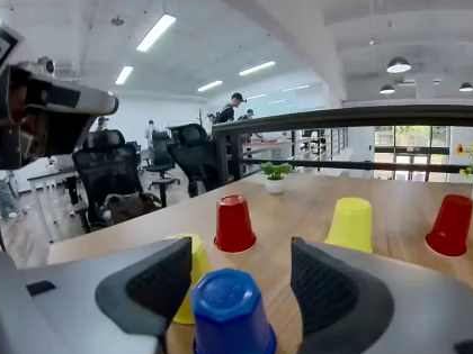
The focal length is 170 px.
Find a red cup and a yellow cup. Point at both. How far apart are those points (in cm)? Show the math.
Red cup: at (235, 225), depth ≈ 25.0 cm
Yellow cup: at (199, 259), depth ≈ 14.2 cm
Offset across the image ≈ 3.2 cm
Depth offset = 25.0 − 14.2 = 10.8 cm
Distance = √(offset across the image² + depth offset²) = √(3.2² + 10.8²) = 11.3 cm
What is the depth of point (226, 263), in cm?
22.3
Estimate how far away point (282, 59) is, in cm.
481.9
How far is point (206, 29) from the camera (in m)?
3.492
